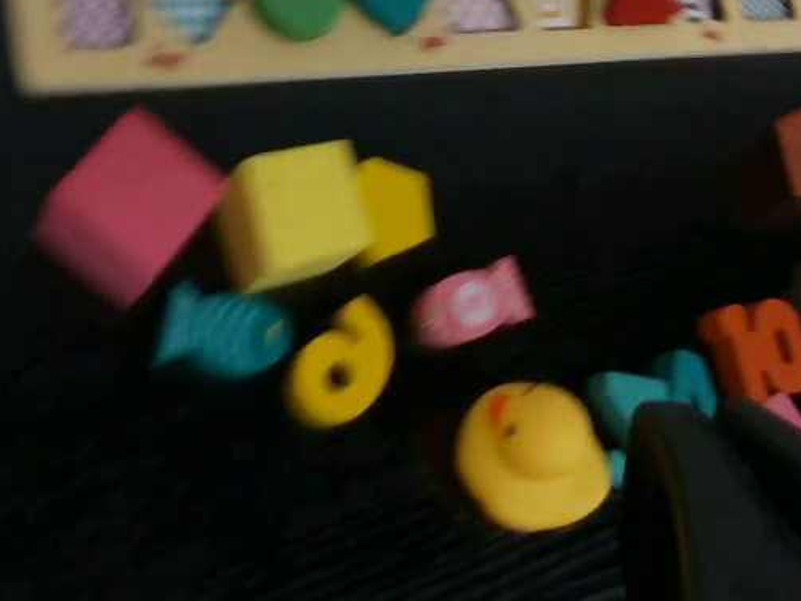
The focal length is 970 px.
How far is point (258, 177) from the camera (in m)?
0.310
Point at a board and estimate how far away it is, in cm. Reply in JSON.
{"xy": [301, 61], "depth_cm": 37.4}
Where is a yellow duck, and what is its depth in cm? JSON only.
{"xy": [527, 454], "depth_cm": 30.6}
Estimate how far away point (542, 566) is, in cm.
34.2
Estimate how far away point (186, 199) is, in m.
0.302
